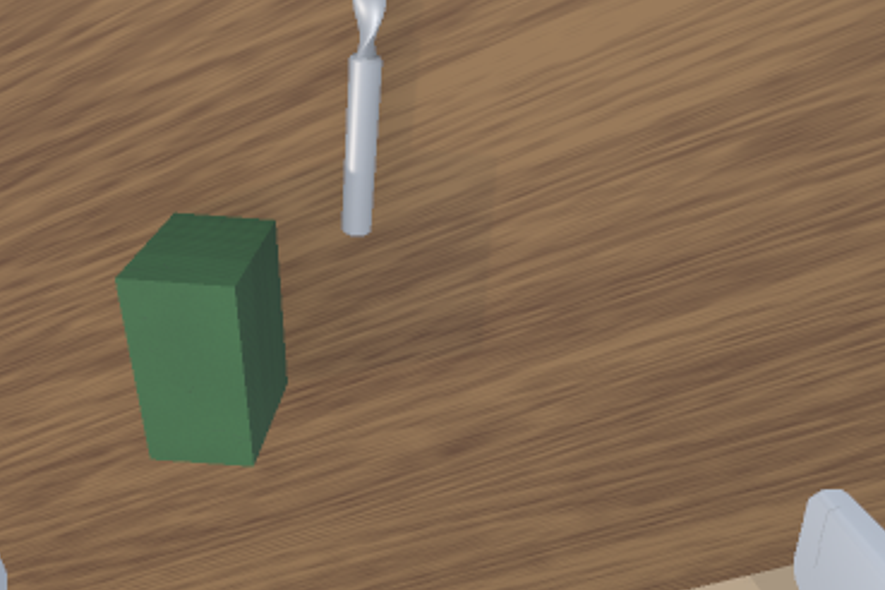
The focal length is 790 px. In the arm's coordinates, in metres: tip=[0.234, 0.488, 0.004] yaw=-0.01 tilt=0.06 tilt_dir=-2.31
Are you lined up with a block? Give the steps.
Block: pixel (207, 336)
Spot straight below the gripper: (445, 235)
Offset right in the image ≈ -0.045 m
Offset up in the image ≈ -0.007 m
Image right, in the arm's axes = (cos(yaw), sin(yaw)) = (cos(-0.01), sin(-0.01)) = (1.000, -0.010)
Image up, in the arm's axes = (-sin(yaw), cos(yaw)) = (0.010, 1.000)
Move = offset right * image right + offset up * image up = -0.045 * (1.000, -0.010) + (-0.007) * (0.010, 1.000) = (-0.045, -0.007) m
Target = tip + move = (0.234, 0.488) + (-0.045, -0.007) = (0.189, 0.481) m
Length of the move = sqrt((-0.045)^2 + (-0.007)^2) = 0.046 m
Lined up (within 0.02 m)? 0.046 >= 0.02, so no
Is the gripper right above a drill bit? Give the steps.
Drill bit: pixel (368, 1)
Spot straight below the gripper: (445, 235)
Offset right in the image ≈ -0.012 m
Offset up in the image ≈ 0.050 m
Image right, in the arm's axes = (cos(yaw), sin(yaw)) = (cos(-0.01), sin(-0.01)) = (1.000, -0.010)
Image up, in the arm's axes = (-sin(yaw), cos(yaw)) = (0.010, 1.000)
Move = offset right * image right + offset up * image up = -0.012 * (1.000, -0.010) + 0.050 * (0.010, 1.000) = (-0.011, 0.050) m
Target = tip + move = (0.234, 0.488) + (-0.011, 0.050) = (0.223, 0.538) m
Length of the move = sqrt((-0.011)^2 + 0.050^2) = 0.051 m
Lined up (within 0.02 m)? 0.051 >= 0.02, so no
